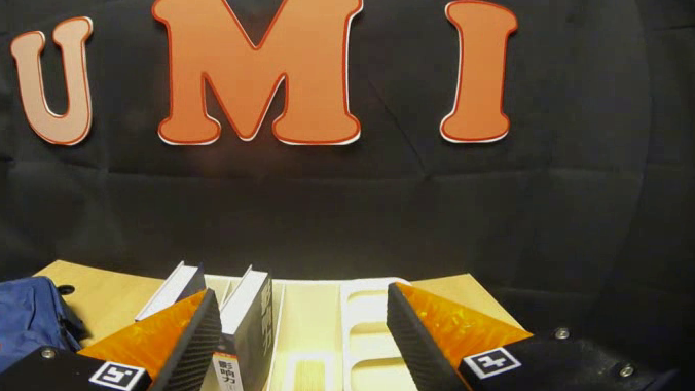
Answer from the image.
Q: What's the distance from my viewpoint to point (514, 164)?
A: Approximately 612mm.
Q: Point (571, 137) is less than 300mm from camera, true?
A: Nope.
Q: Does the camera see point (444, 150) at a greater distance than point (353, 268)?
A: Nope.
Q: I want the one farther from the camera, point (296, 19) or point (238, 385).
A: Point (296, 19).
